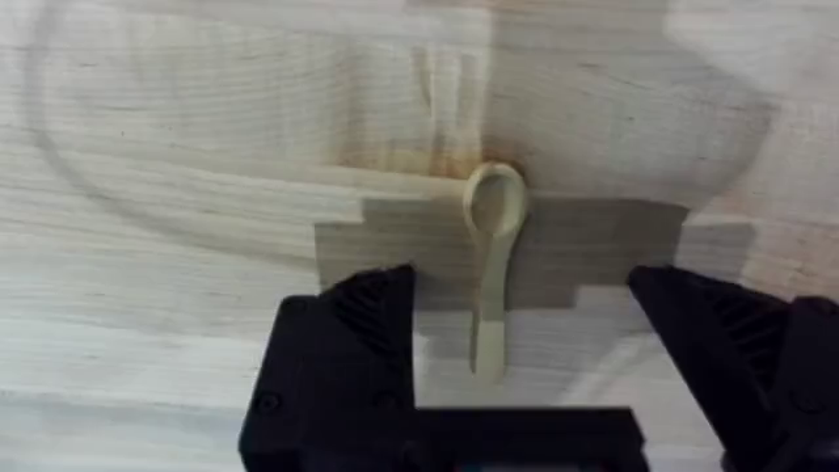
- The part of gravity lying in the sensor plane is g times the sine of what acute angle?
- 27°
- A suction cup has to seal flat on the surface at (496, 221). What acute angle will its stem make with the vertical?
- 4°
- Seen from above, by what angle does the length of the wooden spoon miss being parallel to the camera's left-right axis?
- 85°
